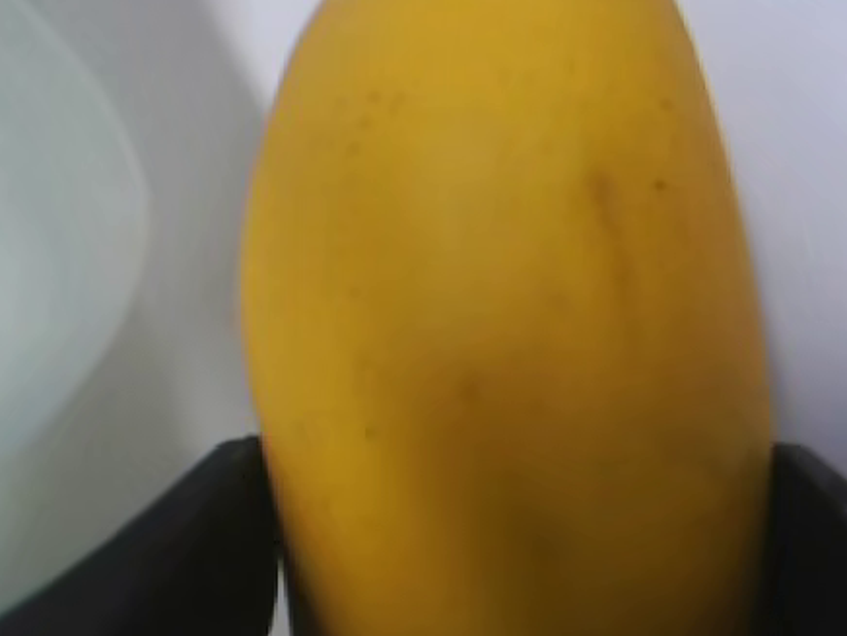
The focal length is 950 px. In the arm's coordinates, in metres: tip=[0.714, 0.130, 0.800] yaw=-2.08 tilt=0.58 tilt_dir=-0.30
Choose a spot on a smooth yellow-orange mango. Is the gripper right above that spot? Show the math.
Smooth yellow-orange mango: pixel (506, 333)
Where the gripper would land: (507, 509)
Offset right in the picture ≈ 0.005 m
Offset up in the picture ≈ 0.018 m
Picture right, in the arm's axes = (cos(yaw), sin(yaw)) = (cos(-2.08), sin(-2.08)) = (-0.487, -0.873)
Picture up, in the arm's axes = (-sin(yaw), cos(yaw)) = (0.873, -0.487)
Move = offset right * picture right + offset up * picture up = 0.005 * (-0.487, -0.873) + 0.018 * (0.873, -0.487) = (0.013, -0.013) m
Goal = tip + move = (0.714, 0.130) + (0.013, -0.013) = (0.727, 0.117) m
Length of the move = sqrt(0.013^2 + (-0.013)^2) = 0.018 m
Lined up (within 0.02 m)? 0.018 < 0.02, so yes
